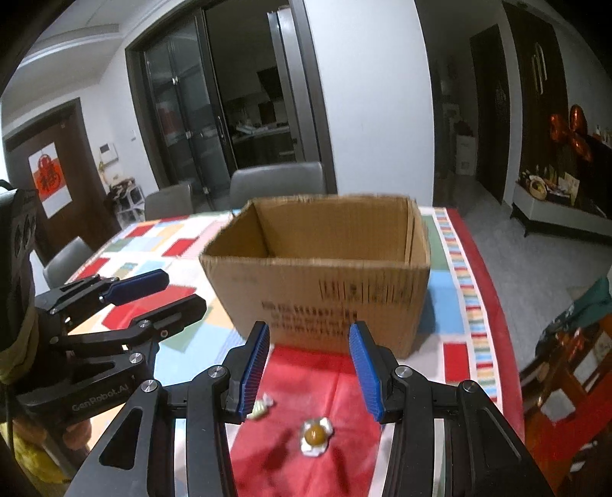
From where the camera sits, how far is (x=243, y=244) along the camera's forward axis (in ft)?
1.065

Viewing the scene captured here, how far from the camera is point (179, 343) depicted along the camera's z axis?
33.6cm

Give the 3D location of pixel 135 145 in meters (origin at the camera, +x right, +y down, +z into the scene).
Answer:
(-1.569, -1.063, 1.496)

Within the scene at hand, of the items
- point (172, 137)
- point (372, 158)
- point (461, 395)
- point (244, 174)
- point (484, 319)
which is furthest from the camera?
point (172, 137)

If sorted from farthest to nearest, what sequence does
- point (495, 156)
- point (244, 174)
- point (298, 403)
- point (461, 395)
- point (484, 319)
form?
point (495, 156), point (244, 174), point (484, 319), point (298, 403), point (461, 395)

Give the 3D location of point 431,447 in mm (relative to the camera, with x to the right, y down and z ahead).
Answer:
(34, 51, 44)

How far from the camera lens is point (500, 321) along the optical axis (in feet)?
0.838

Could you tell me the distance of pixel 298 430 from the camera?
21.3 centimetres

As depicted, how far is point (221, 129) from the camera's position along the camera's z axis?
1.386 m

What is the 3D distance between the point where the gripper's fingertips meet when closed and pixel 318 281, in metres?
0.079

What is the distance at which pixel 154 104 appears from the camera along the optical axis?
4.327 feet

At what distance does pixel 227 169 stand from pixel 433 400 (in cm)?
186.3

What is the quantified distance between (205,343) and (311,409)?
0.196 m

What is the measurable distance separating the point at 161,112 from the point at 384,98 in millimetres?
1731

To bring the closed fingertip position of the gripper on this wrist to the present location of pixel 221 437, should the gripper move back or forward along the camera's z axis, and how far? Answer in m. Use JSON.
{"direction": "back", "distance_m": 0.078}

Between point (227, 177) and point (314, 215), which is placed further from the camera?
point (227, 177)

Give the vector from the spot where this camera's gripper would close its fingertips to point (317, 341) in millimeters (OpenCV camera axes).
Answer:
(9, 57, 143)

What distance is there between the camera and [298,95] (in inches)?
48.15

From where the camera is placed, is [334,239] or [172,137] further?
[172,137]

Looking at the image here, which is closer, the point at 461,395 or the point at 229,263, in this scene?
the point at 461,395

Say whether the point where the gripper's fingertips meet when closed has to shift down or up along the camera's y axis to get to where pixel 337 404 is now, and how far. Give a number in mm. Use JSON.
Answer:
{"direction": "down", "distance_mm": 124}

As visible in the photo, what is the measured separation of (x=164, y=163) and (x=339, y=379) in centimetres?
221.4

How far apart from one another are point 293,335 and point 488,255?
1741 mm

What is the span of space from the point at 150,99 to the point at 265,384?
2254 millimetres

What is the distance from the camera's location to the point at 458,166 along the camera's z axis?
8.694ft

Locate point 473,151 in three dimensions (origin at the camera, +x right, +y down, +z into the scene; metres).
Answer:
(2.265, -1.546, 2.412)

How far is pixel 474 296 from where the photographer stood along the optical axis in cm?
30.8
